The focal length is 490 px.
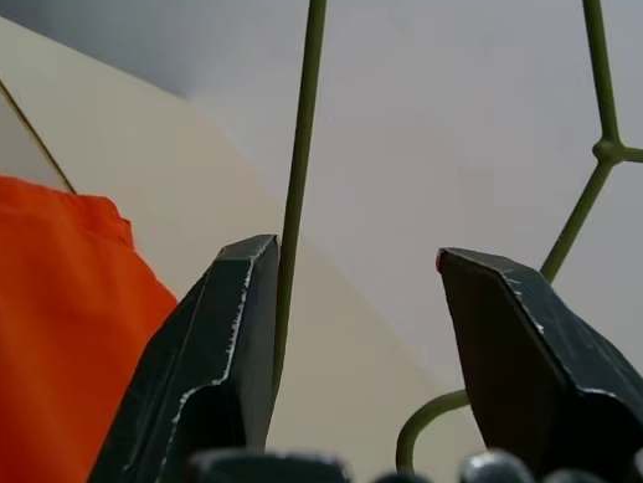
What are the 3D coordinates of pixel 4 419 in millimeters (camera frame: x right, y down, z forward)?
(-126, 70, 197)

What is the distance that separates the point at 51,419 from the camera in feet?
0.68

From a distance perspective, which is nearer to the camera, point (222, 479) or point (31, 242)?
point (222, 479)

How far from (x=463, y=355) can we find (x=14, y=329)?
0.716ft

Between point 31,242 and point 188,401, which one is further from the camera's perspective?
point 31,242

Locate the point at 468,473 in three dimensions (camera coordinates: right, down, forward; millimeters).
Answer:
(17, 27, 58)

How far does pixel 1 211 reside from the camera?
11.21 inches

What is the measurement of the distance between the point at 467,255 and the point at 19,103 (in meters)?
0.46

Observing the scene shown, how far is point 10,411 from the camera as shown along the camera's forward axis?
0.656ft

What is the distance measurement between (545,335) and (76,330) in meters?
0.25

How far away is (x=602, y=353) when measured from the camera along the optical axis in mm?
63

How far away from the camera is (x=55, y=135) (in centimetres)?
43.0

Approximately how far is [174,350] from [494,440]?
52 mm

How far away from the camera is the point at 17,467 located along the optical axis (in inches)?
7.43

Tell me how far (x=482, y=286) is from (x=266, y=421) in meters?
0.04

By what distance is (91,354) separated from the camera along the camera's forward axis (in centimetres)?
25.4

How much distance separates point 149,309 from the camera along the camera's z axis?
0.31m

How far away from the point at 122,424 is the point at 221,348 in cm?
1.4

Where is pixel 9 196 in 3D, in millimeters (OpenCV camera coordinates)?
(-187, -27, 293)

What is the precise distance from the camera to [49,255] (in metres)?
0.28
